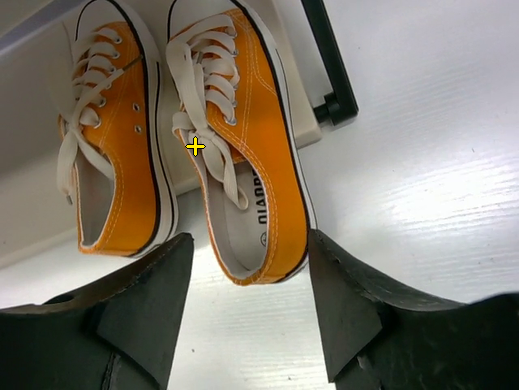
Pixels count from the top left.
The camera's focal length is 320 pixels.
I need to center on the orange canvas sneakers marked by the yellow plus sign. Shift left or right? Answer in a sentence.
From the hand's current position, the orange canvas sneakers marked by the yellow plus sign is to the left.

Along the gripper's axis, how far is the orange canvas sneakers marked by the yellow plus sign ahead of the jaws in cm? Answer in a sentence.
Along the tool axis, the orange canvas sneakers marked by the yellow plus sign sits beyond the tool tip by 6.9 cm.

